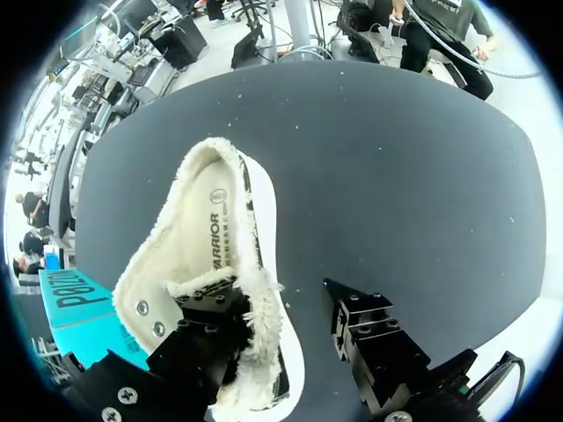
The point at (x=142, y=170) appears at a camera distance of 20 cm.
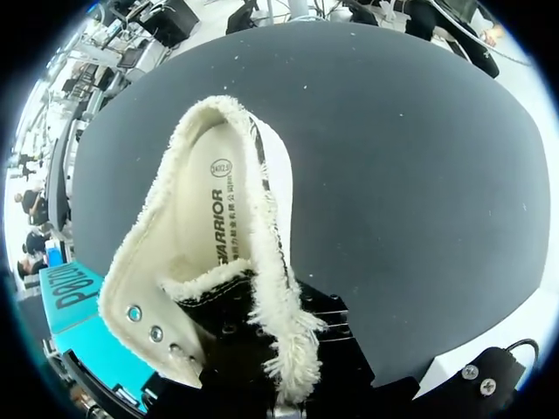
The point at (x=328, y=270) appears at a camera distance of 13 cm.
